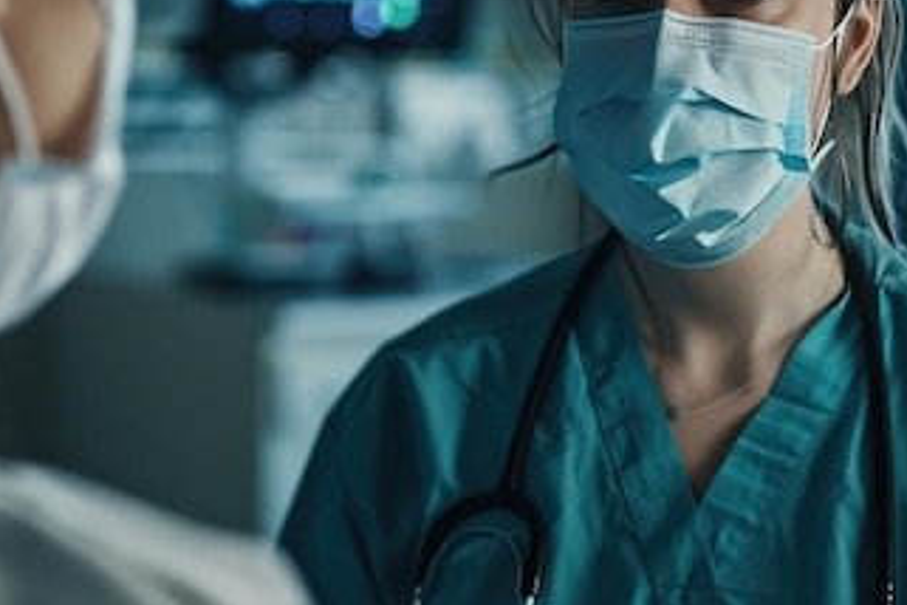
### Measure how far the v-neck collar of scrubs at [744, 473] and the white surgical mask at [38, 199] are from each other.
0.45 m.

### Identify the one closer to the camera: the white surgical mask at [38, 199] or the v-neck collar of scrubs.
The white surgical mask.

